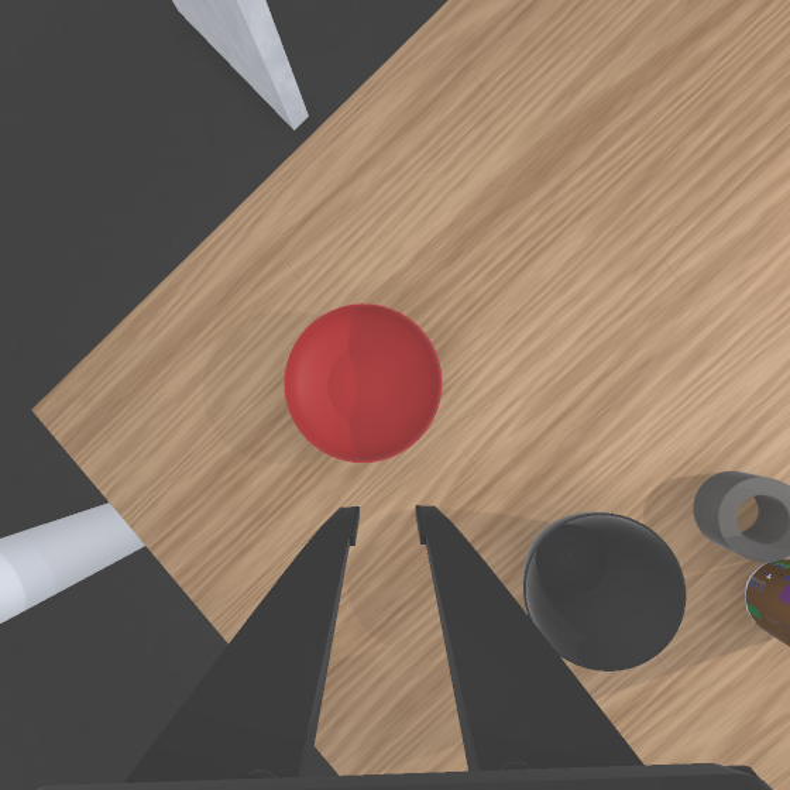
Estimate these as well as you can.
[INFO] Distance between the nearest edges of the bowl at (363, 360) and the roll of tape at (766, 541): 19.3 cm
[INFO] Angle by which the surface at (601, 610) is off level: 58 deg
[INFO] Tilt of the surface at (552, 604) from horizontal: 58 deg
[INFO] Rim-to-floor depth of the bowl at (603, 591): 3.8 cm
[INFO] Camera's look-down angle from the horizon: 86 deg
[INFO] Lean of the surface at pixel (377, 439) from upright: 58 deg
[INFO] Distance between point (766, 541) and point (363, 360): 29.4 cm
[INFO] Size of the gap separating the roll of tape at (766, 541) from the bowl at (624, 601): 5.3 cm
